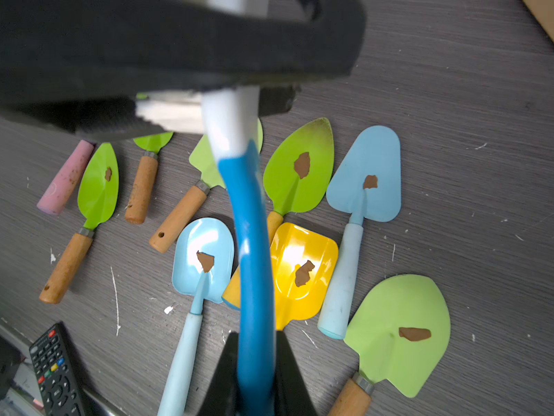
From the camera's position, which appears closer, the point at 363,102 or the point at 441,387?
the point at 441,387

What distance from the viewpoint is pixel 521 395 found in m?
0.21

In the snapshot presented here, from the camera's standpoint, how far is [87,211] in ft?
0.99

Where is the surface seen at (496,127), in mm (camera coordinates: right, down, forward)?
(219, -76, 253)

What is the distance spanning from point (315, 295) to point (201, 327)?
0.438ft

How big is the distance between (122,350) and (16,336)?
17.1 cm

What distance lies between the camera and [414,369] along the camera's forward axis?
218 millimetres

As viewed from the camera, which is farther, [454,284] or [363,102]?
[363,102]

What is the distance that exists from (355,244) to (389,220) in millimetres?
47

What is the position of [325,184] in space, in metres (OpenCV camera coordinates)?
(0.052, -0.024, 0.262)

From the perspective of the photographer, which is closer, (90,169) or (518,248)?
(518,248)

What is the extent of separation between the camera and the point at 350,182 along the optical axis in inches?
10.02

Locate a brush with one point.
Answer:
[250, 234]

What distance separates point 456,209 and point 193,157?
0.29 metres

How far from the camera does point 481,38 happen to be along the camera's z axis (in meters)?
0.27

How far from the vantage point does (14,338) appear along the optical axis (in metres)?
0.29

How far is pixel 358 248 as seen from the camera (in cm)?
23.5

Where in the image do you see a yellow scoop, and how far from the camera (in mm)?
[304,245], 242 mm

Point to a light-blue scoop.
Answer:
[202,238]

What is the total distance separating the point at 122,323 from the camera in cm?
27.1
